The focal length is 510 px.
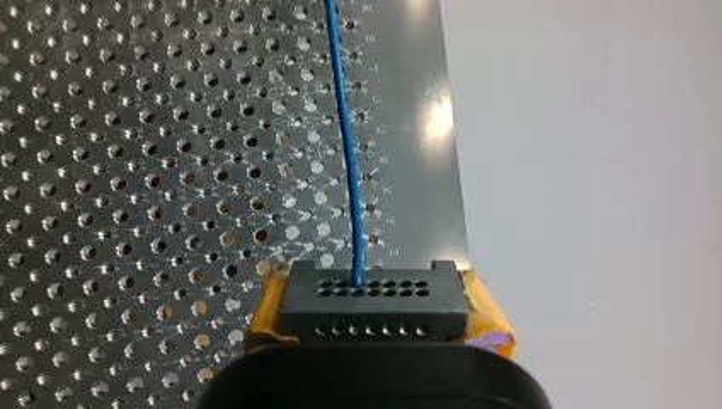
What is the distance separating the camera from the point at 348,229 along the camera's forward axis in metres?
0.32

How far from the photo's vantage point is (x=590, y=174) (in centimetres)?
36.5

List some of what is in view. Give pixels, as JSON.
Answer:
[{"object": "blue cable", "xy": [344, 135]}, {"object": "black connector", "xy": [375, 309]}]

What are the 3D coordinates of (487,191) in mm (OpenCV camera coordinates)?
(85, -19, 351)

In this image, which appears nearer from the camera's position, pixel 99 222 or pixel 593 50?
pixel 99 222

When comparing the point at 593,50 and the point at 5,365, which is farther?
the point at 593,50

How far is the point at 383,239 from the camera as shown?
1.069 ft

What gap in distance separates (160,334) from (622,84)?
354mm

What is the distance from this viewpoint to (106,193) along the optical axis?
1.012 ft

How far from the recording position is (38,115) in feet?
1.01

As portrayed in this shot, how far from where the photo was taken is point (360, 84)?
33.2 cm

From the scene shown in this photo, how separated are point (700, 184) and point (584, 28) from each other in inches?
5.64

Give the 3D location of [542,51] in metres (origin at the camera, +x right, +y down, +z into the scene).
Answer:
(0.126, -0.117, 0.361)

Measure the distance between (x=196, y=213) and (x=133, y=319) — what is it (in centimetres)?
7.2

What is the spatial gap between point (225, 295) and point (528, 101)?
241 mm

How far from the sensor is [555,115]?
14.21 inches

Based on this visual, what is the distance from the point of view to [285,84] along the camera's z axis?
12.82 inches
